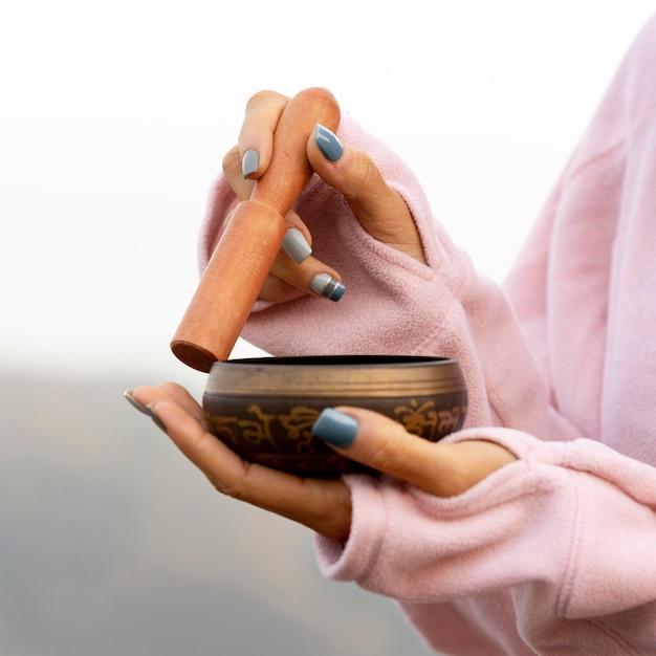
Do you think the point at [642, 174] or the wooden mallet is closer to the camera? the wooden mallet
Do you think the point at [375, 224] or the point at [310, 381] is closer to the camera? the point at [310, 381]
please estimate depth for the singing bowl 0.539 m
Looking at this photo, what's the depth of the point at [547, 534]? 0.581 m
